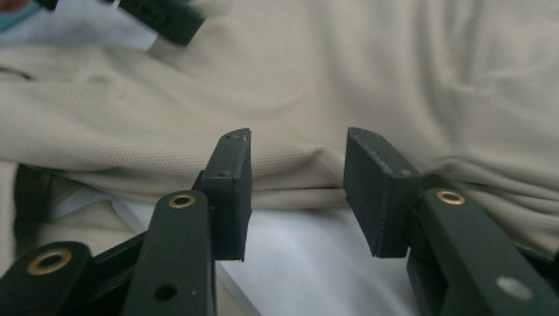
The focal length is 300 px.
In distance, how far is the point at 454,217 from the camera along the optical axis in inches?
2.57

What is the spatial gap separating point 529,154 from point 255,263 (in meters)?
0.125

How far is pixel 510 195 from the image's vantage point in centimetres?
10.9

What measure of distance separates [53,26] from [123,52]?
0.091m

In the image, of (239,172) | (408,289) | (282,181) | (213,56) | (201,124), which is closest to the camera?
(239,172)

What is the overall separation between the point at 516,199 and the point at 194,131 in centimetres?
14.4

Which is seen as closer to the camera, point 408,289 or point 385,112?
point 408,289

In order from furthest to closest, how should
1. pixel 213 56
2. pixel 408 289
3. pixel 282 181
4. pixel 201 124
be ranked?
1. pixel 213 56
2. pixel 201 124
3. pixel 282 181
4. pixel 408 289

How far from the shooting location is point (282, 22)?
19.2cm

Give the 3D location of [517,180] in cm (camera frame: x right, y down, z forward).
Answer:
(9.1, 0.9, 11.3)

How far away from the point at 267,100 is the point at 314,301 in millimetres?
103

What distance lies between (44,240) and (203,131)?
0.088 metres

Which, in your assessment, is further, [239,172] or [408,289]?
[408,289]

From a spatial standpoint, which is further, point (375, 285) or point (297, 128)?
point (297, 128)

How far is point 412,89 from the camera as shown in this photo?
0.480 feet

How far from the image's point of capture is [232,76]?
0.177m

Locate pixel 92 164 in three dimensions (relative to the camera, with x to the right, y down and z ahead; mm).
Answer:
(-81, 3, 127)

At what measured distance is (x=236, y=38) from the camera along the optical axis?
0.190 m

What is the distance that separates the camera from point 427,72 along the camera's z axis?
0.150 meters

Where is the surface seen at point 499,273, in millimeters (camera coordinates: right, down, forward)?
(38, 20, 51)

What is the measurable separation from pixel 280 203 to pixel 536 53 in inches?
5.74

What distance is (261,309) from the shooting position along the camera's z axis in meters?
0.116

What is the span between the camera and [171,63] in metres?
0.189
